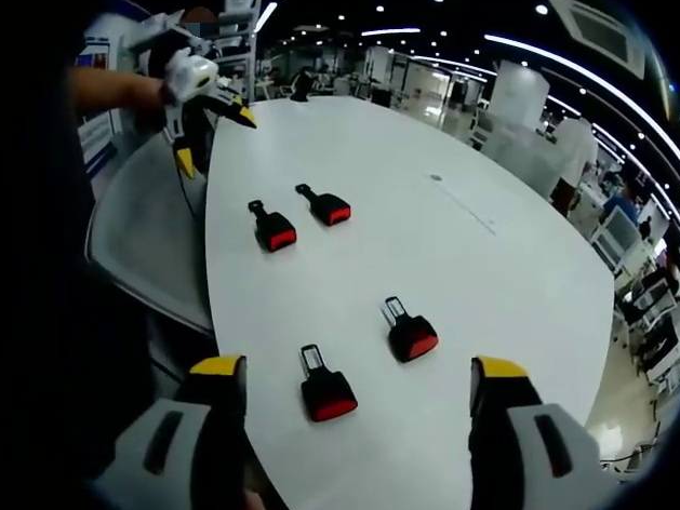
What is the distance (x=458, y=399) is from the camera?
21.1 cm

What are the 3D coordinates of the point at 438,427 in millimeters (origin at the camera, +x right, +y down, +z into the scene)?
(111, 197, 189)

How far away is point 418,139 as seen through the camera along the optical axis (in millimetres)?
880

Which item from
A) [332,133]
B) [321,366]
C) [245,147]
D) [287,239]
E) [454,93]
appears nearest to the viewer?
[321,366]

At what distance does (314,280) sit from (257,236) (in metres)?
0.137

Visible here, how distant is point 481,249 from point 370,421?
15.06 inches

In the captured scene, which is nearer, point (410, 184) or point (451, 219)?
point (451, 219)

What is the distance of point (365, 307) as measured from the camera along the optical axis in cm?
29.9

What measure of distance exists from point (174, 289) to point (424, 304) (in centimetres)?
35.5

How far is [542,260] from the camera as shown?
402mm

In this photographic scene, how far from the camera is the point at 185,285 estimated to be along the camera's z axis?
0.279 meters

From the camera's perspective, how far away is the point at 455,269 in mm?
358

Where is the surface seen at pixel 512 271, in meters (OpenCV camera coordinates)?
(0.350, 0.032, 0.367)

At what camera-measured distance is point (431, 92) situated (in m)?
3.972

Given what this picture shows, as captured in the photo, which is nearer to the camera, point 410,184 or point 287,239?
point 287,239

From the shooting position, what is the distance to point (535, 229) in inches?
19.61

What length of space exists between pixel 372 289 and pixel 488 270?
234 millimetres

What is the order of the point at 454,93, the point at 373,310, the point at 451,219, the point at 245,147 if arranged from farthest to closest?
the point at 454,93, the point at 245,147, the point at 451,219, the point at 373,310

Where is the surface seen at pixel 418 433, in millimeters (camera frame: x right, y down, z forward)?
(86, 198, 185)

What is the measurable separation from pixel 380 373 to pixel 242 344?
16.8 centimetres

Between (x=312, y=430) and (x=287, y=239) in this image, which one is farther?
(x=287, y=239)

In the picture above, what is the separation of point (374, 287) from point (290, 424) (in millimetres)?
213

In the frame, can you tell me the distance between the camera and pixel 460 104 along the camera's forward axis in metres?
3.759
